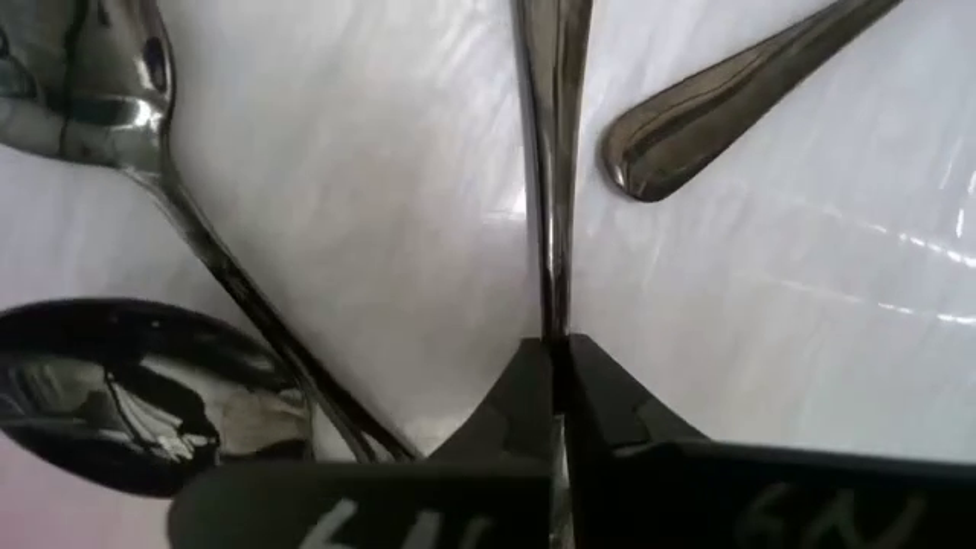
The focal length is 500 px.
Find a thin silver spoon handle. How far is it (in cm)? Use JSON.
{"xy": [673, 134], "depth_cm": 8.4}
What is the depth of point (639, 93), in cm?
8.4
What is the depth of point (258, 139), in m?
0.07
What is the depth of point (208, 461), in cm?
7.4
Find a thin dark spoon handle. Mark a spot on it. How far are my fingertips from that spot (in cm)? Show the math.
Where the fingertips would meet: at (542, 361), depth ≈ 10.9 cm
Thin dark spoon handle: at (354, 421), depth ≈ 8.7 cm
Ahead = object depth - fingertip depth = 8.7 - 10.9 = -2.2 cm
Right of the fingertips ≈ -3.5 cm
Down from the fingertips ≈ 0.7 cm
Total distance = sqrt(ahead^2 + right^2 + down^2) = sqrt((-2.2)^2 + (-3.5)^2 + 0.7^2) = 4.2 cm
